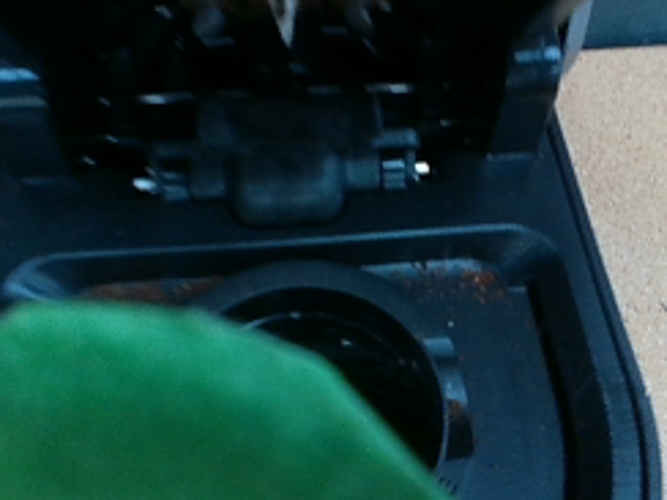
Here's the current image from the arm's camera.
**Looking at this photo, what's the depth of the surface at (512, 110)?**
161 millimeters.

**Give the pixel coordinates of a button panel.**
Not visible.

**Estimate the camera's range to the empty round chamber at pixel (359, 342).**
161 millimeters.

